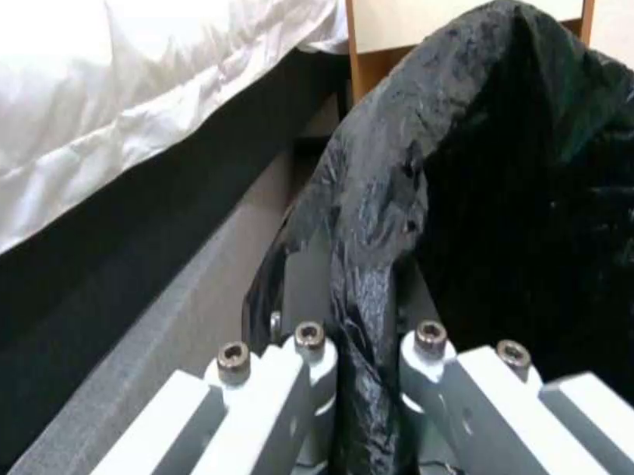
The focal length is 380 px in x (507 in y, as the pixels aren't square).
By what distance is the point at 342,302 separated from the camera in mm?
104

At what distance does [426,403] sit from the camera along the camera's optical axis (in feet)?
0.296

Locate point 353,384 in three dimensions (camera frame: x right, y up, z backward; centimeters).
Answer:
(0.9, -2.8, -9.6)

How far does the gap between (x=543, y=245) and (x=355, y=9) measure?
616 mm

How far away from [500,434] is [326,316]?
4.6cm

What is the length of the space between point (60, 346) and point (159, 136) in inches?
6.12

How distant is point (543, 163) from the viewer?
0.172m

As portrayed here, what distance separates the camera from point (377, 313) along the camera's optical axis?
99 mm

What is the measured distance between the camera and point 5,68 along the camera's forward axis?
0.687 feet

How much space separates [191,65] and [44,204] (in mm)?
177

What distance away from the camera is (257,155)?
0.577 meters

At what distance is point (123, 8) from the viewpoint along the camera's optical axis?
0.290 meters

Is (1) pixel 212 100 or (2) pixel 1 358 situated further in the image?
(1) pixel 212 100

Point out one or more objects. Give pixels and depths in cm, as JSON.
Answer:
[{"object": "liner", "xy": [373, 225], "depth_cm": 10.9}]

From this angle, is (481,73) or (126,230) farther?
(126,230)

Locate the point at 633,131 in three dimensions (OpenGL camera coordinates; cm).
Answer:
(13.7, 3.4, -16.7)

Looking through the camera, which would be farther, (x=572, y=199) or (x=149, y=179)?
(x=149, y=179)

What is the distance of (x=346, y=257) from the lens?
0.107m
